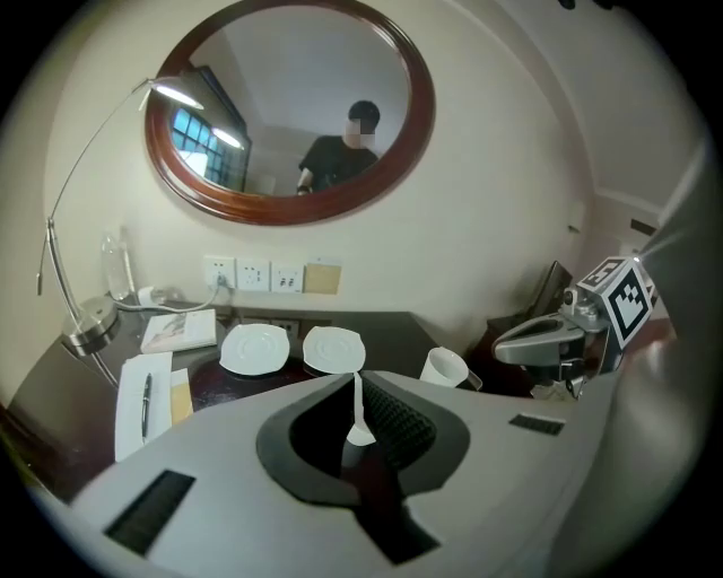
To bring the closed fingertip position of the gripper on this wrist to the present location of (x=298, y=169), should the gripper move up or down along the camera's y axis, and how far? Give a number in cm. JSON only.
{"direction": "up", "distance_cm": 32.7}

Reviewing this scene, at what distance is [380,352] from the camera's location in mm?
409

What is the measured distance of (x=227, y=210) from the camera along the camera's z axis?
32.2 cm

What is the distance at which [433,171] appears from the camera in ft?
1.463

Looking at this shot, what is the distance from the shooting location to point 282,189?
0.350 m

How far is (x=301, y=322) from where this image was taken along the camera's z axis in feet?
1.492

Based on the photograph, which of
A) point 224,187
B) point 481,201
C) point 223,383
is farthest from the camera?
point 481,201

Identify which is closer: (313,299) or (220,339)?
(220,339)

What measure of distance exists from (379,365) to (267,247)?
40.6 centimetres

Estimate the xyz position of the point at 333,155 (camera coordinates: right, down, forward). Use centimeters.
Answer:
(-6.1, -31.9, 35.3)

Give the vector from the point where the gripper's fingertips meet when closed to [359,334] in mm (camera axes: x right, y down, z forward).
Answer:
(-6, 84, 352)

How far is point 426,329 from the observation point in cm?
74.3

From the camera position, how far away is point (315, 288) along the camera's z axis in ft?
1.640

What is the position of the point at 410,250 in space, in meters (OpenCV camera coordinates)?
(0.170, -0.117, 0.541)

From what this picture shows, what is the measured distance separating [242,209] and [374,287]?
43.6 cm

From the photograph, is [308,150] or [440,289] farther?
[440,289]

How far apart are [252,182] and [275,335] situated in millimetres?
365

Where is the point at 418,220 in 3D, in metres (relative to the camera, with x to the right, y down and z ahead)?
(0.188, -0.206, 0.504)

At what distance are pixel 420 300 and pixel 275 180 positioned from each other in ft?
2.051

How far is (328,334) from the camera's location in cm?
41.4

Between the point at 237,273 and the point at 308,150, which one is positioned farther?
the point at 237,273

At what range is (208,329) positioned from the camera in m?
0.306

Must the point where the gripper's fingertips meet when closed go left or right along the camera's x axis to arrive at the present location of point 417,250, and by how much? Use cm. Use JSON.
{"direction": "right", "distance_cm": 18.8}

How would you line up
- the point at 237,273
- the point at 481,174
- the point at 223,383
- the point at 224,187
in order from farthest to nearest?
the point at 481,174, the point at 237,273, the point at 224,187, the point at 223,383

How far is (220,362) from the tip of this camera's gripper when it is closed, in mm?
320

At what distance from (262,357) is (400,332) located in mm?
382

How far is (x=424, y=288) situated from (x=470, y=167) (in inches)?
19.02
